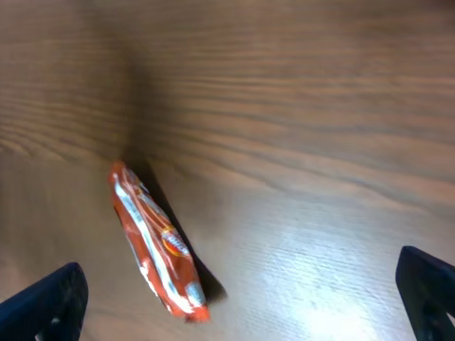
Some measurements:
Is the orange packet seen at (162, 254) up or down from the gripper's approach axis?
down
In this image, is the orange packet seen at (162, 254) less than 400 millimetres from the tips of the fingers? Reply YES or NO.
YES
